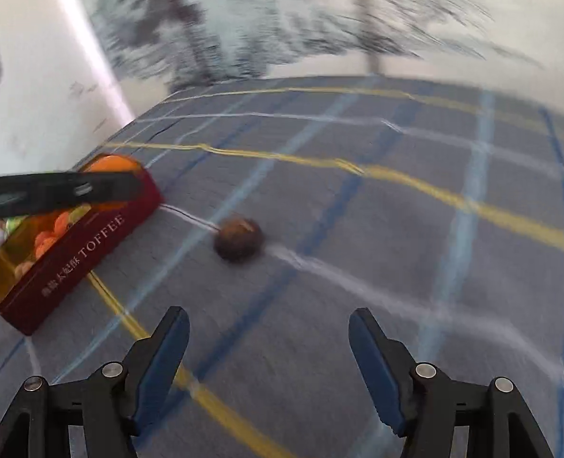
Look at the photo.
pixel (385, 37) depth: 51.0 cm
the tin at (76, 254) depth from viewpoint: 24.1 cm
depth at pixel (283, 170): 29.7 cm
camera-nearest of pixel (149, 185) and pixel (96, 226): pixel (96, 226)
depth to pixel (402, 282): 17.2 cm
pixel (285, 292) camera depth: 18.9 cm
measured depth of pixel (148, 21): 68.3 cm
